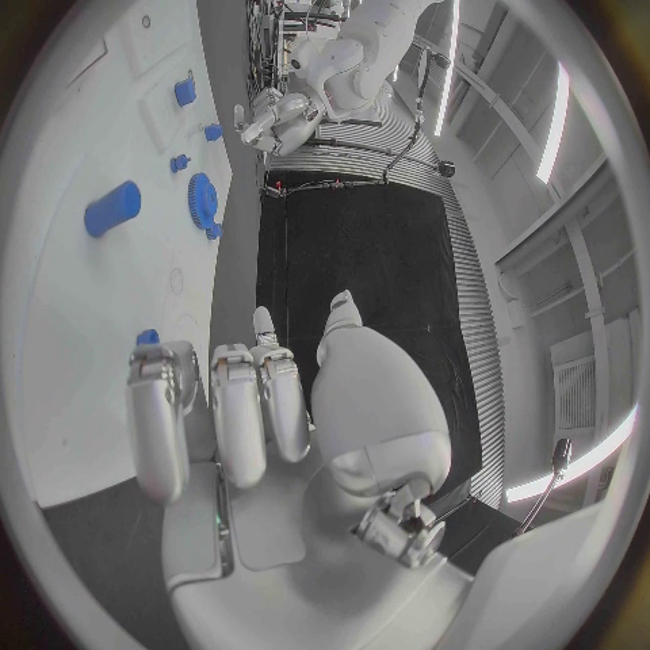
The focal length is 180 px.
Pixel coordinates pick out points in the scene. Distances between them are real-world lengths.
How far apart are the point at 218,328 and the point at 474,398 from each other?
1.62m

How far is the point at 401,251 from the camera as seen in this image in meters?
1.06

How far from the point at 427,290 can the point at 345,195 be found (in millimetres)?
719

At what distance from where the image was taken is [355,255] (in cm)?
100.9

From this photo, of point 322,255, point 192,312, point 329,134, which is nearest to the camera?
point 192,312

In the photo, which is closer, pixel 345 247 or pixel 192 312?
pixel 192 312

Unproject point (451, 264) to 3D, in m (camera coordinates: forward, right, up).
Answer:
(1.141, 0.995, 0.365)

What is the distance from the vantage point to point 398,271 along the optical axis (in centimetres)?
104.9

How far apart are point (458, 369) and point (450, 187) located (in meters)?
1.38

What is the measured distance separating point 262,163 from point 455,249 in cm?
147.2

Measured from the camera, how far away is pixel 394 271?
1.04m

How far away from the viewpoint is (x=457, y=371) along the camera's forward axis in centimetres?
105.7

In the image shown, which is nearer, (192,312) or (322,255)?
(192,312)

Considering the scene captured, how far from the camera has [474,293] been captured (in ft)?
3.92

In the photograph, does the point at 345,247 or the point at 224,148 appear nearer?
the point at 224,148

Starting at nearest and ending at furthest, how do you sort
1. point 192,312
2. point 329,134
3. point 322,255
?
point 192,312, point 322,255, point 329,134

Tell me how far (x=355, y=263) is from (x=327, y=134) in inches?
40.94

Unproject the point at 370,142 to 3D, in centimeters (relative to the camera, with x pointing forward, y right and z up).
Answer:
(130.0, 45.5, 131.6)

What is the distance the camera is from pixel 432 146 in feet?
5.25

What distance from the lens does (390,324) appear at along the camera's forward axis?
1.01m

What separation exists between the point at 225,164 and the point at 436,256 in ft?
4.37

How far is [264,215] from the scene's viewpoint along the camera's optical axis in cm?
94.2

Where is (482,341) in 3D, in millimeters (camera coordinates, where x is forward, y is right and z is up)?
(1150, 1345, -113)
